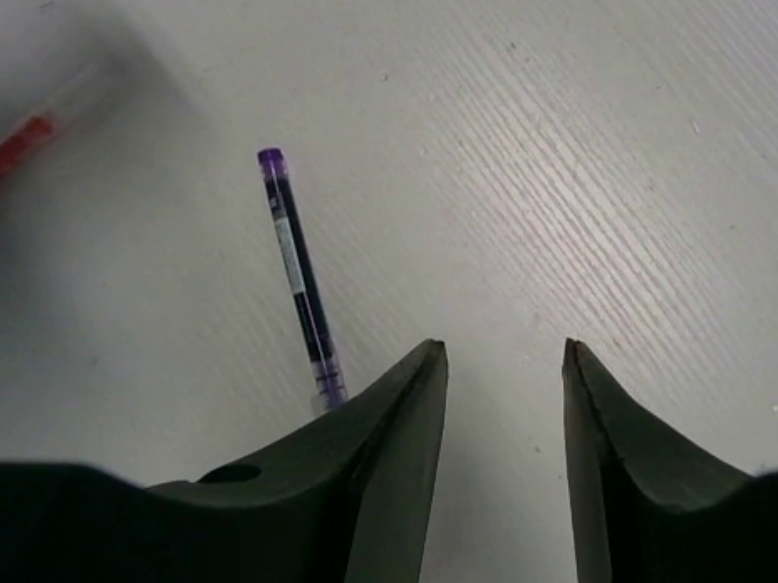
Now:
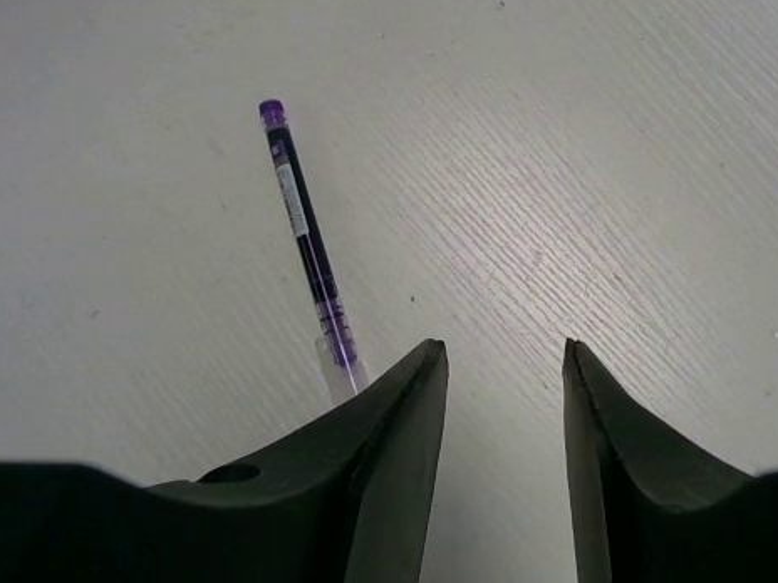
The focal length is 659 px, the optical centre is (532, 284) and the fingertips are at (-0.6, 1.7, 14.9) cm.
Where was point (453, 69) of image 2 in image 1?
[458, 116]
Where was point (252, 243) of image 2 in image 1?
[249, 295]
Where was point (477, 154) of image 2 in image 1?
[479, 209]
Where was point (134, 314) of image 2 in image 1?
[134, 363]
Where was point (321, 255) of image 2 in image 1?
[318, 313]
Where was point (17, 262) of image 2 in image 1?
[18, 306]
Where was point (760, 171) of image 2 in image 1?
[772, 236]
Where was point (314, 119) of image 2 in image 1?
[314, 168]
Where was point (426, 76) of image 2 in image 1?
[431, 123]
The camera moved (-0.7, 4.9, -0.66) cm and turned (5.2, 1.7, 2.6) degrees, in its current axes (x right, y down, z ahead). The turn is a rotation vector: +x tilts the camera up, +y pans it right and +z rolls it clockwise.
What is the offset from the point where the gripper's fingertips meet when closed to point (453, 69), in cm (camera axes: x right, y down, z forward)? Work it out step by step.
In image 1: (458, 116)
Lens distortion: small
With the camera's turn undone = (458, 116) rotated by (-5.2, -1.7, -2.6) degrees = (434, 182)
Shift in y = 182 - 69 = 113 px
Pixels from centre = 182 - 284 = -102 px
Depth = (focal length · move down - pixels from centre · move ahead) / shift = (659 · 4.9 - (-102) · (-0.66)) / 113 = (3229.1 - 67.32) / 113 = 3161.78 / 113 = 28.0 cm
Right of the camera = (x - centre x) · depth / focal length = (453 - 532) · 28.0 / 659 = -3.4 cm
Down from the camera = (y - centre y) · depth / focal length = (69 - 284) · 28.0 / 659 = -9.1 cm
From the fingertips = (right, down, depth) - fingertips = (-3.4, -9.1, 28.0) - (-0.6, 1.7, 14.9) = (-2.8, -10.8, 13.1) cm
Between the fingers? no
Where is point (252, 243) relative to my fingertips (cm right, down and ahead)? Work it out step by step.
In image 1: (249, 295)
Lens distortion: small
With the camera's turn undone = (249, 295) rotated by (-5.2, -1.7, -2.6) degrees = (226, 369)
Shift in y = 369 - 243 = 126 px
Pixels from centre = 369 - 284 = 85 px
Depth = (focal length · move down - pixels from centre · move ahead) / shift = (659 · 4.9 - 85 · (-0.66)) / 126 = (3229.1 - (-56.1)) / 126 = 3285.2 / 126 = 26.1 cm
Right of the camera = (x - centre x) · depth / focal length = (252 - 532) · 26.1 / 659 = -11.1 cm
Down from the camera = (y - centre y) · depth / focal length = (243 - 284) · 26.1 / 659 = -1.6 cm
From the fingertips = (right, down, depth) - fingertips = (-11.1, -1.6, 26.1) - (-0.6, 1.7, 14.9) = (-10.5, -3.3, 11.2) cm
Between the fingers? no
